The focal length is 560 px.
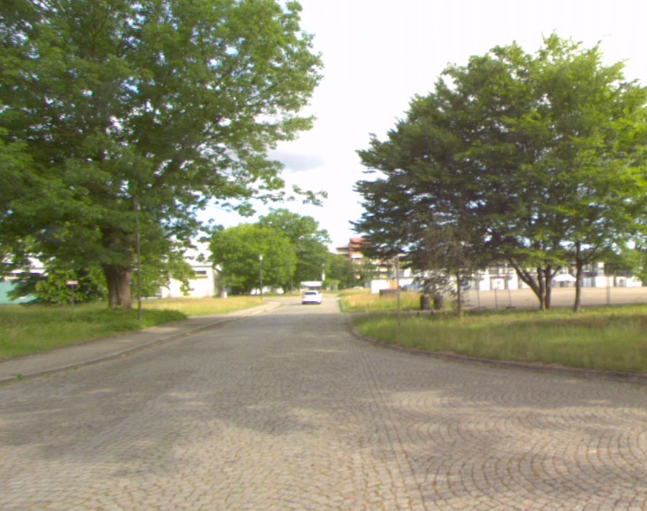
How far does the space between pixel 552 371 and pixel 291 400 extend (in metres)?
4.89

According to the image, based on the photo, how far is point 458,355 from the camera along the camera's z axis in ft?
40.1

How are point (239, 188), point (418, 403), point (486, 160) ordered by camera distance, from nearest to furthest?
point (418, 403), point (486, 160), point (239, 188)

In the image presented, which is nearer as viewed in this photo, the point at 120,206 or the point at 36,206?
the point at 36,206

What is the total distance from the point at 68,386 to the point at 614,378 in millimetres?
10121

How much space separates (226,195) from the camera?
3187 cm

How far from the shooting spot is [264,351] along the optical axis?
15739 mm

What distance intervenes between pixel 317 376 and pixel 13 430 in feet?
15.2

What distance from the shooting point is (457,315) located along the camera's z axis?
2304cm

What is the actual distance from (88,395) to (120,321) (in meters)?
15.2

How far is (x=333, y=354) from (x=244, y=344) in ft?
11.8

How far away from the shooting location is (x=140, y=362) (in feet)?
51.0

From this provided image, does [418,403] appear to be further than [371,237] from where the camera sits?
No

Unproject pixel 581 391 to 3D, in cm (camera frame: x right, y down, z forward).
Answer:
(413, 221, 816)

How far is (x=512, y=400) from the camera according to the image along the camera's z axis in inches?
304

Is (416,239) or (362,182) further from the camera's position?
(362,182)

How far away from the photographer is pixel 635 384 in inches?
316

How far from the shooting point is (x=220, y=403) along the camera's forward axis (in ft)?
29.9

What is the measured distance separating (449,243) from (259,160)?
11.4 metres

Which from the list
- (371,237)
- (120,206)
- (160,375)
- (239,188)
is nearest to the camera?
(160,375)

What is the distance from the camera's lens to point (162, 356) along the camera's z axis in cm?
1647

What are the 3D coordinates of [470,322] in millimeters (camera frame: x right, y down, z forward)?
(5193, 2355, 18962)

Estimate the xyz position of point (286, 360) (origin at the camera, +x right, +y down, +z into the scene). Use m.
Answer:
(-0.71, 2.51, 14.04)
